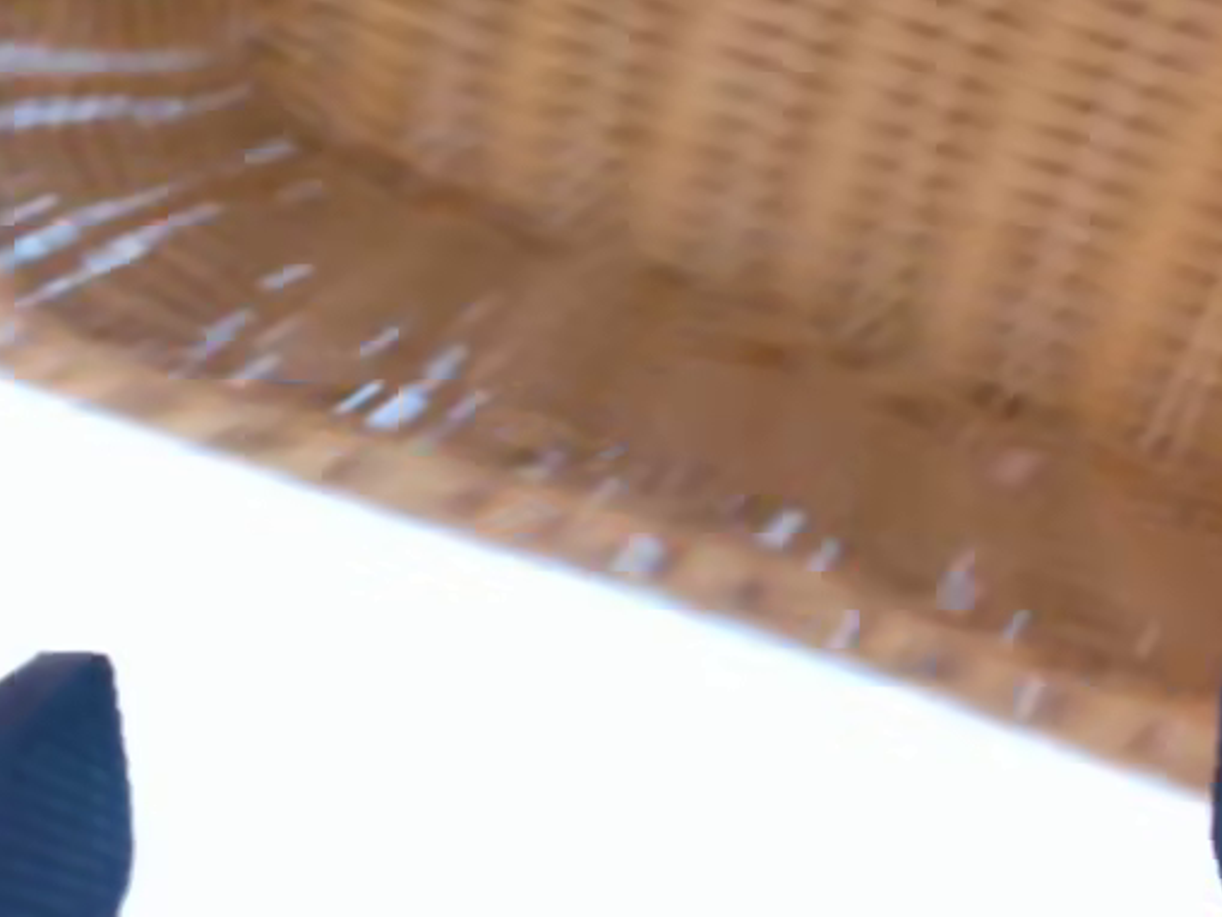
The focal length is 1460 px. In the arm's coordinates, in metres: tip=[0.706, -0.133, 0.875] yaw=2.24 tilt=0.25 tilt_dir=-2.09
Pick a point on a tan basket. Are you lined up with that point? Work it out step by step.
Tan basket: pixel (829, 226)
Going straight down, the gripper lands at: (689, 431)
Gap right in the picture ~ 0.022 m
Gap up in the picture ~ 0.028 m
Picture right, in the arm's axes = (cos(yaw), sin(yaw)) = (cos(2.24), sin(2.24)) = (-0.620, 0.784)
Picture up, in the arm's axes = (-sin(yaw), cos(yaw)) = (-0.784, -0.620)
Move = gap right * picture right + gap up * picture up = 0.022 * (-0.620, 0.784) + 0.028 * (-0.784, -0.620) = (-0.036, 0.000) m
Goal = tip + move = (0.706, -0.133) + (-0.036, 0.000) = (0.670, -0.133) m
Length of the move = sqrt((-0.036)**2 + 0.000**2) = 0.036 m
Lined up (within 0.02 m)? 0.036 >= 0.02, so no
